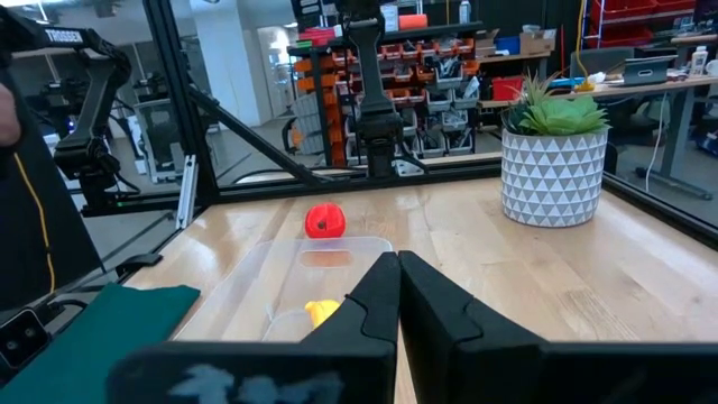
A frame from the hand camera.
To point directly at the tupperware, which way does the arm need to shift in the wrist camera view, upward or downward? Down in the wrist-cam view.
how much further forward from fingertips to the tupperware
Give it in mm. 302mm in the pointing direction.
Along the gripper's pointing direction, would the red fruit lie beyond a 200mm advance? yes
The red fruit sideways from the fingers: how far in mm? It comes to 64mm left.
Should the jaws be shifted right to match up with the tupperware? no
